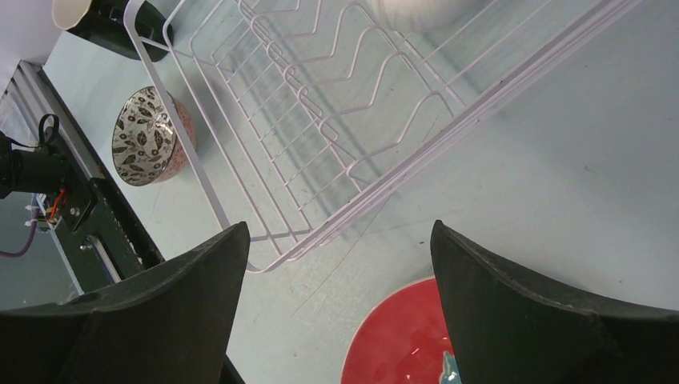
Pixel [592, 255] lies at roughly 25 cm from the camera.
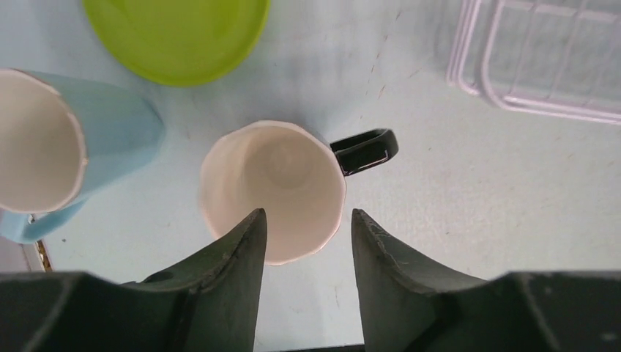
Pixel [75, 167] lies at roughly 19 cm from the camera.
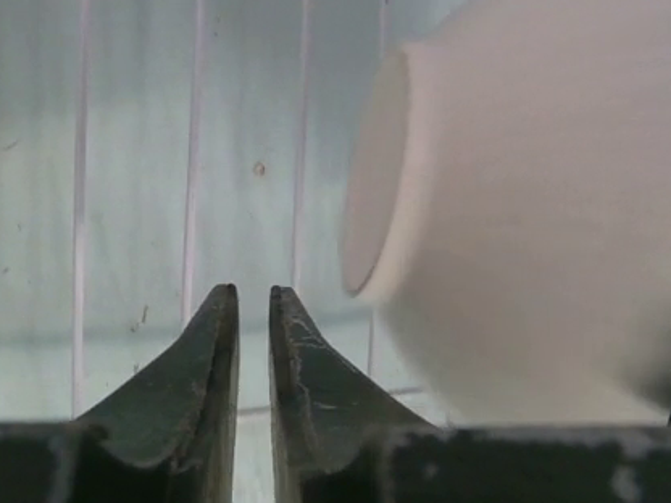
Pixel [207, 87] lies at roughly 20 cm from the camera.
